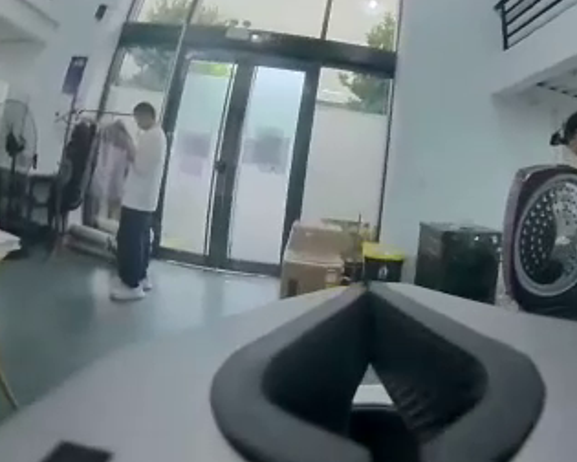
Now determine: the point at x=136, y=171 or the point at x=468, y=208, which is farther from the camera?
=> the point at x=468, y=208
Ranking the point at x=396, y=37 and the point at x=563, y=13 by distance from the camera, which comes out farther?
=> the point at x=396, y=37
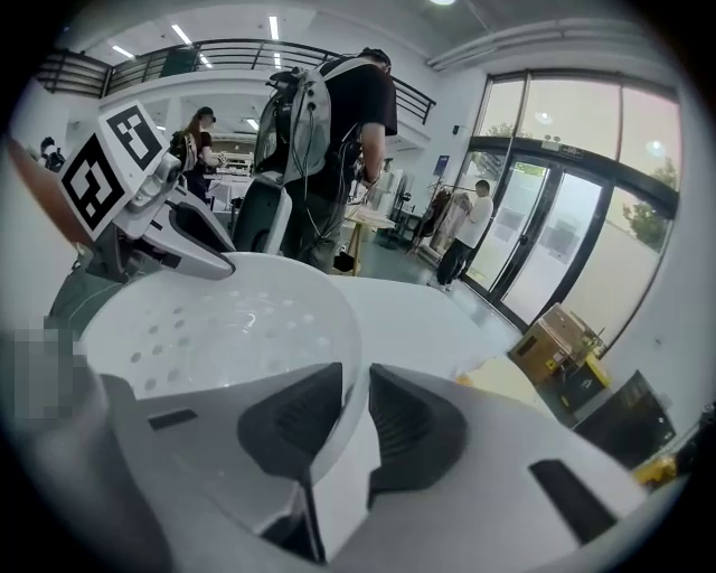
Now determine: the point at x=328, y=139 or the point at x=388, y=204, which is farther from the camera?
=> the point at x=388, y=204
Ranking the point at x=441, y=168 and the point at x=501, y=346 by distance from the camera, which comes out farther?
=> the point at x=441, y=168
